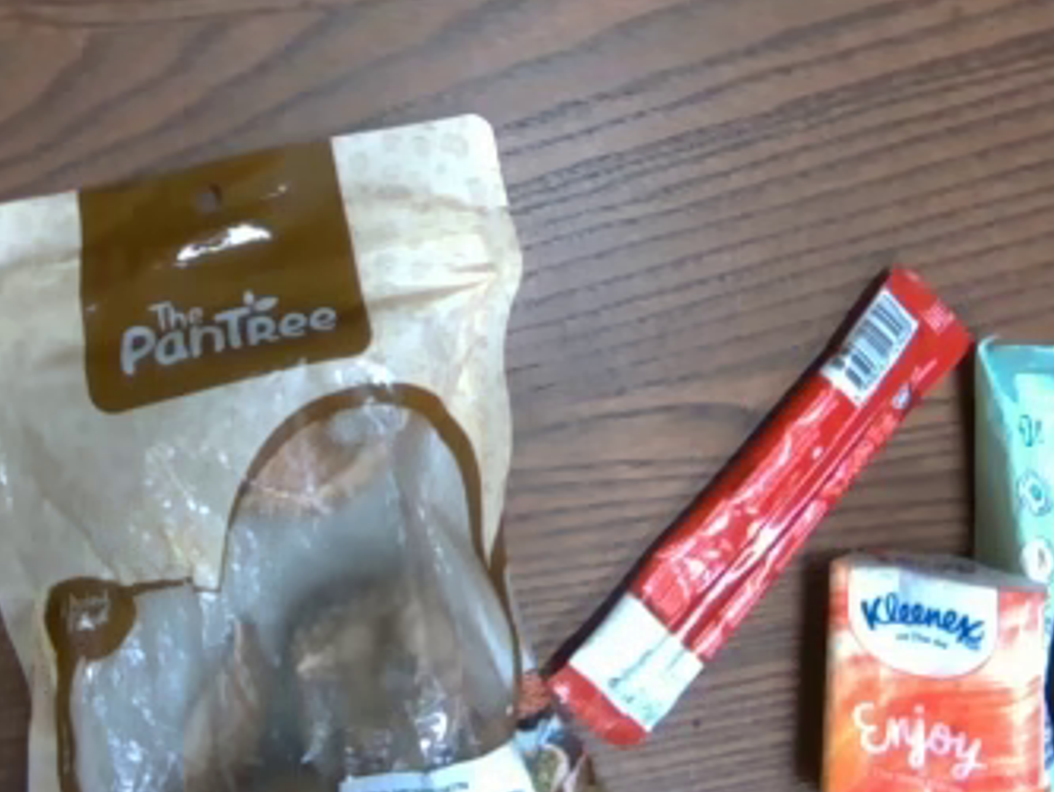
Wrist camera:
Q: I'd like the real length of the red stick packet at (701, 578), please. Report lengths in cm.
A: 15.8 cm
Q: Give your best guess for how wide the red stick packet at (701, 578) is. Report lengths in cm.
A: 3.0 cm
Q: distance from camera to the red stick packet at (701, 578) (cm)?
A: 28.6 cm
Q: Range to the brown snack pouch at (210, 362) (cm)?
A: 25.3 cm
